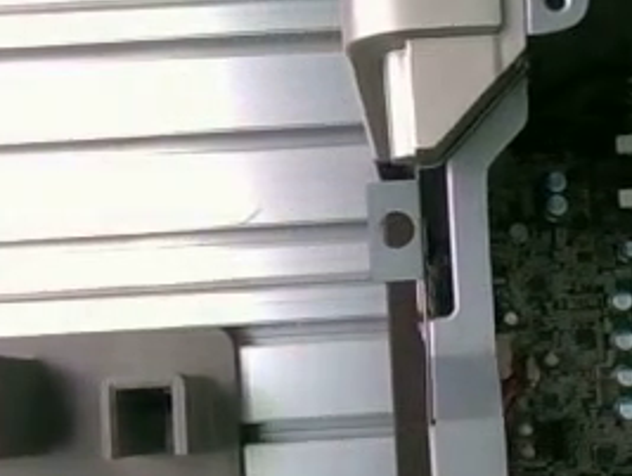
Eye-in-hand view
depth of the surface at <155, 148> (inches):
16.0
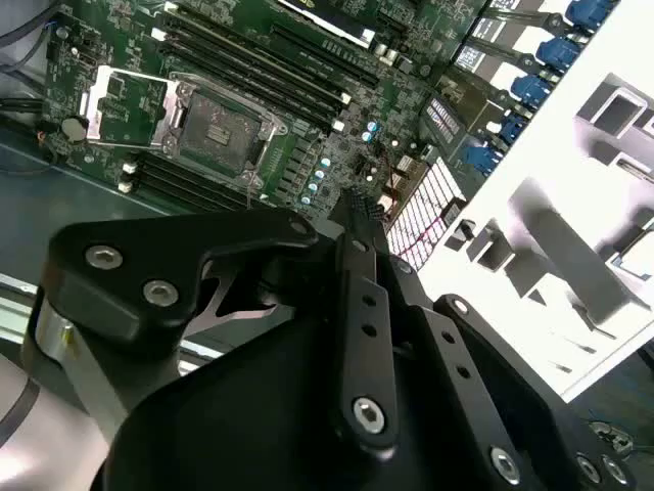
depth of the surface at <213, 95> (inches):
12.9
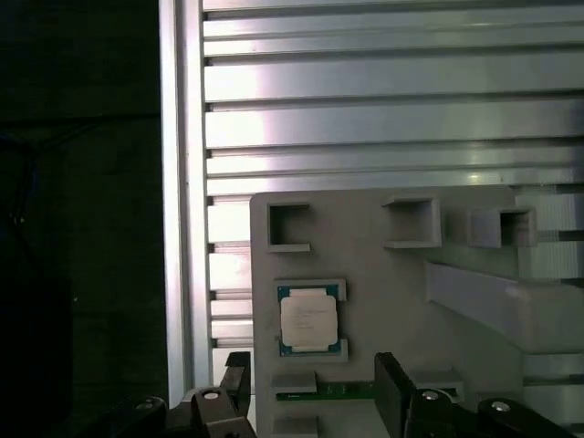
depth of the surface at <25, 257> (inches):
44.7
